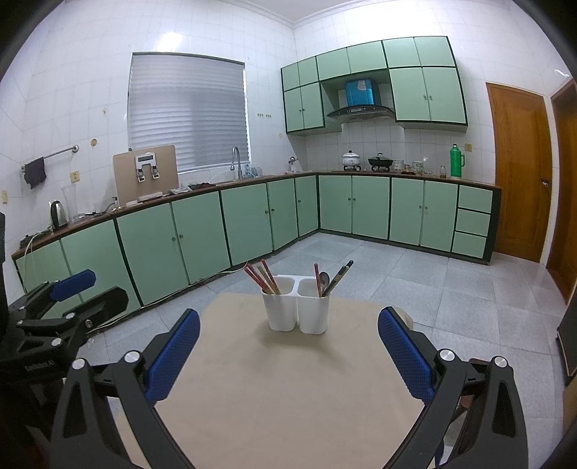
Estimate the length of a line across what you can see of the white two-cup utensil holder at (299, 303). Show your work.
Real size: about 14.1 cm
Edge pixels: (264, 302), (328, 306)
Size in the image = sqrt((328 - 264)^2 + (306 - 302)^2) = 64 px
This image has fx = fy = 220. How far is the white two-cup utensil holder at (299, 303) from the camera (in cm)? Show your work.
Depth = focal length * real size / size in the image = 220 * 14.1 / 64 = 48.5 cm
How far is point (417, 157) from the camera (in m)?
2.185
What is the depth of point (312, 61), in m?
2.119
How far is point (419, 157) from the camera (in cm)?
215.9
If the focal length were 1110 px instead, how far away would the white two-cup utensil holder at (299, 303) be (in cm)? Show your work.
Depth = focal length * real size / size in the image = 1110 * 14.1 / 64 = 244.5 cm
